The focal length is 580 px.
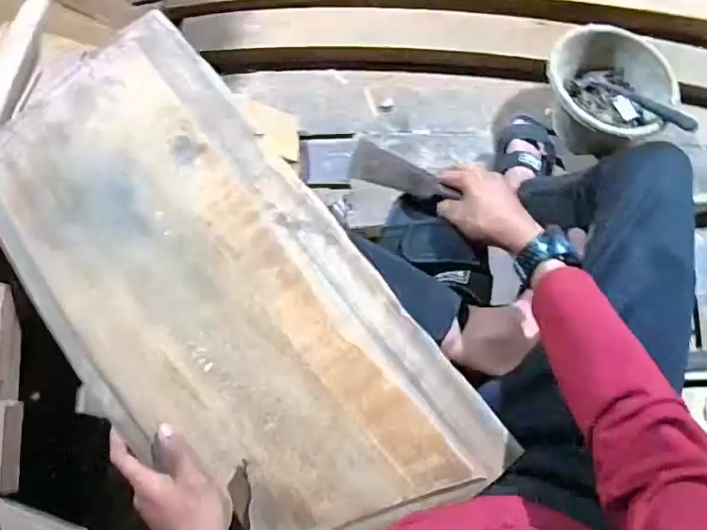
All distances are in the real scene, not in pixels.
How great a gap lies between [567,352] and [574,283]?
0.07 metres

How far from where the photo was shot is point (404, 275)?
60.5 cm

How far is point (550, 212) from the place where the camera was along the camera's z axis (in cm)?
75.8

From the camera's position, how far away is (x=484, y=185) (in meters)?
0.59

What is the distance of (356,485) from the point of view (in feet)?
1.57

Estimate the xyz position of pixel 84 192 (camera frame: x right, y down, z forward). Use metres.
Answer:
(-0.263, -0.074, 0.519)

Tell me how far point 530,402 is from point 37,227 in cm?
51.2

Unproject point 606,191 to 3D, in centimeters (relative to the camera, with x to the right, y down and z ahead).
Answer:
(28.6, -8.8, 61.3)

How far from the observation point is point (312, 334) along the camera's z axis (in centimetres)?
50.1

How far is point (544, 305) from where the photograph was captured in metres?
0.51

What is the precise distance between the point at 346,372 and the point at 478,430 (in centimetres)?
13.1

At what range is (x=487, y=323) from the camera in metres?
0.61

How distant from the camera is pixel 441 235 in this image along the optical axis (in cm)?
63.4

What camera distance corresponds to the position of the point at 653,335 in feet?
1.68

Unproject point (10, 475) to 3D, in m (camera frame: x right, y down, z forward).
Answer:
(-0.367, 0.210, 0.503)

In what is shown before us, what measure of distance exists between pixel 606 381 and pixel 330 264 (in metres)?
0.26

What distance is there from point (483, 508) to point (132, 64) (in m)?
0.55

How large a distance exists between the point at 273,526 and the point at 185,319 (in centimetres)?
20.1
